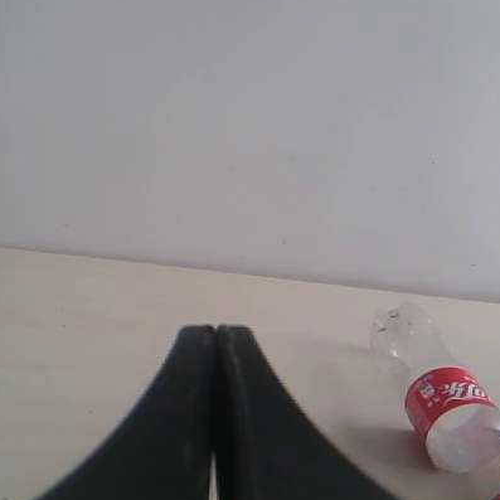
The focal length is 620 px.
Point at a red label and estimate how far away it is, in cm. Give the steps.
Pixel: (447, 388)
Edge pixels: (409, 416), (477, 380)
Size in pixels = sqrt((477 - 409)^2 + (416 - 380)^2) = 77 px
True size: about 5.6 cm
Depth = focal length * true size / size in pixels = 620 * 5.6 / 77 = 45.1 cm
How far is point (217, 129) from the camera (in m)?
0.660
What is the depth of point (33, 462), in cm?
40.2
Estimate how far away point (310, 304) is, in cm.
67.5
